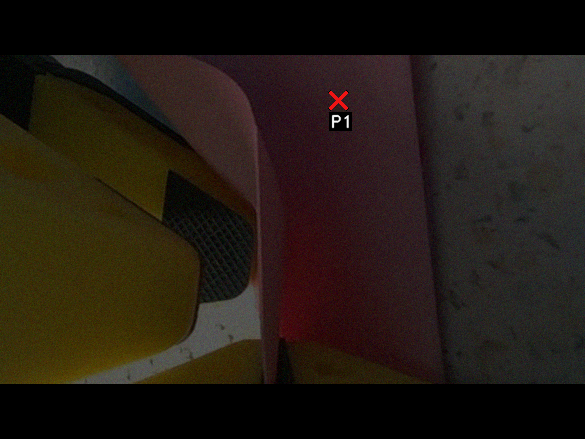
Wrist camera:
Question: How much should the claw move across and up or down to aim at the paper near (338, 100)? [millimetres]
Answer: 10 millimeters to the right, 41 millimeters up

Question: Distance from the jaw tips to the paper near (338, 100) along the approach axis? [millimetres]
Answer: about 19 millimeters

